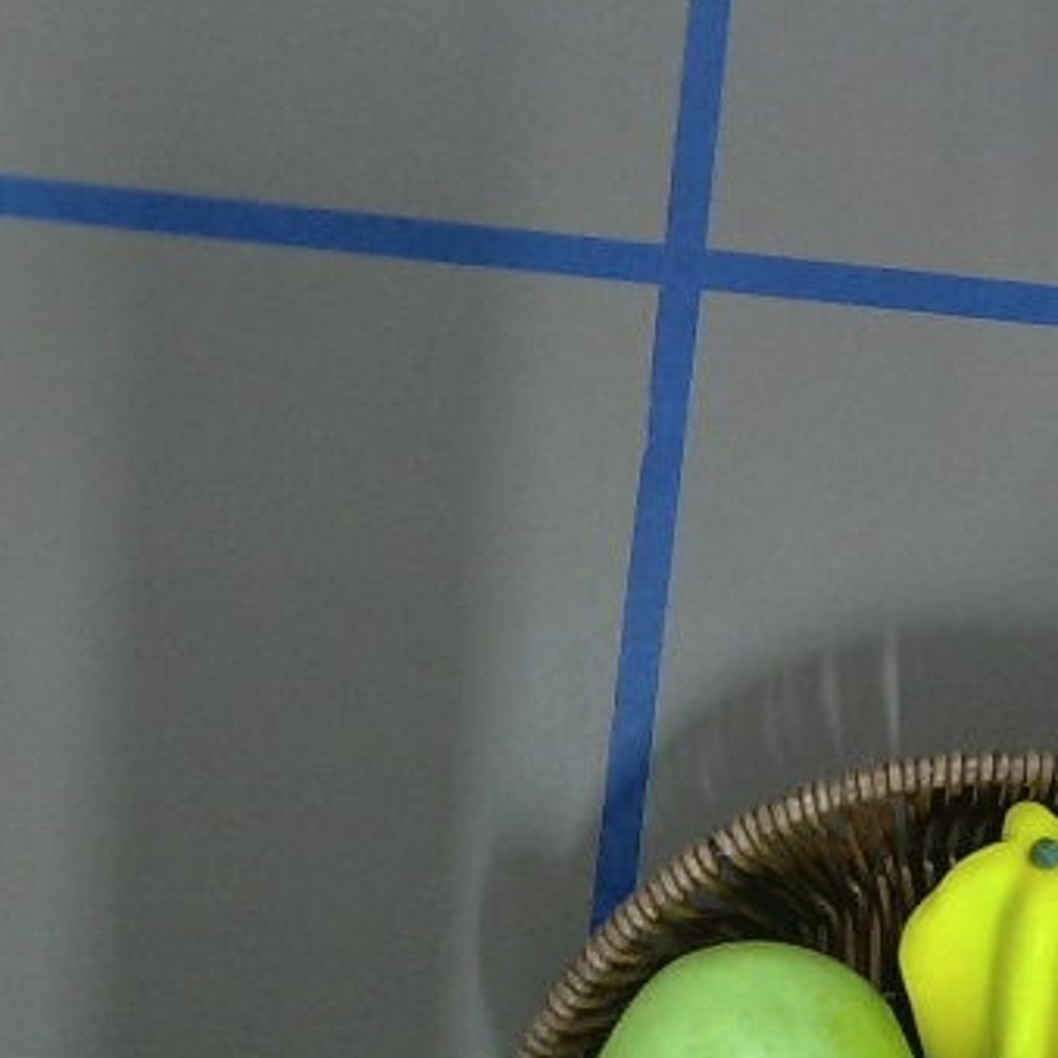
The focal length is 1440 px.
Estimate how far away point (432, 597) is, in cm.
34.2
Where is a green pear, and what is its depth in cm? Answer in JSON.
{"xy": [750, 1009], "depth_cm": 29.1}
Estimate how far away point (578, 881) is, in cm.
34.4
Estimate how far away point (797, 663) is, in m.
0.34
